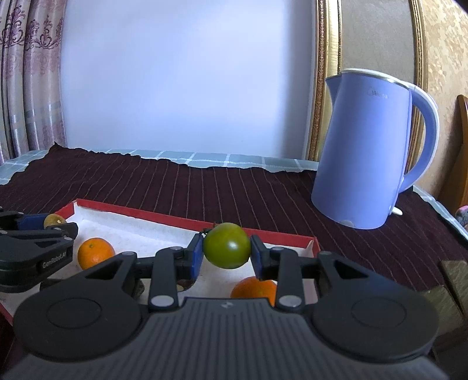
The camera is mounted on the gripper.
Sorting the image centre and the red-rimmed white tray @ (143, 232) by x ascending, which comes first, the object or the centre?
The object
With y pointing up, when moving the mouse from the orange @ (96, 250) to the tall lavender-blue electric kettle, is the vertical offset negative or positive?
Positive
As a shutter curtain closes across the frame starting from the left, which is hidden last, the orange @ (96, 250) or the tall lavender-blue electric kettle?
The tall lavender-blue electric kettle
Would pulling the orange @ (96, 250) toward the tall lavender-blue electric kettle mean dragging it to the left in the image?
No
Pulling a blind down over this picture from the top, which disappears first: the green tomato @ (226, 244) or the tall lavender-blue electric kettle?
The tall lavender-blue electric kettle
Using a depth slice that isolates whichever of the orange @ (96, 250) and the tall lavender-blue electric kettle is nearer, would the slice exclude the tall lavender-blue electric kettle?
Yes
